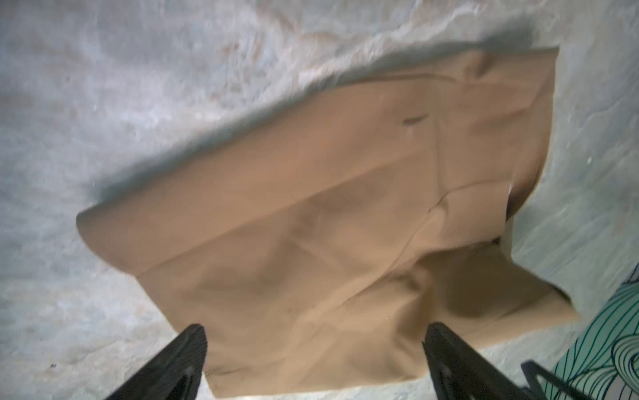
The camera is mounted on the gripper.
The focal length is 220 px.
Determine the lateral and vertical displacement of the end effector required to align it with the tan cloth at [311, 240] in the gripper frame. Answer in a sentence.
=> It's 0.5 centimetres left and 3.9 centimetres down in the gripper's frame.
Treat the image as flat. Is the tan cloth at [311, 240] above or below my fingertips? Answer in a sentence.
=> In the image, the tan cloth at [311, 240] is above the fingertips.
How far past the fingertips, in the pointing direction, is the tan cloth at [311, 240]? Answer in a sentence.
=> Moving straight along its axis, the tool tip reaches the level of the tan cloth at [311, 240] after 10.9 centimetres.
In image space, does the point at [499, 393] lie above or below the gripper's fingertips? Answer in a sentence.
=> In the picture, the point at [499, 393] is below the gripper's fingertips.
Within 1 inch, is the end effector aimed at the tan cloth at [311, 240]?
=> no
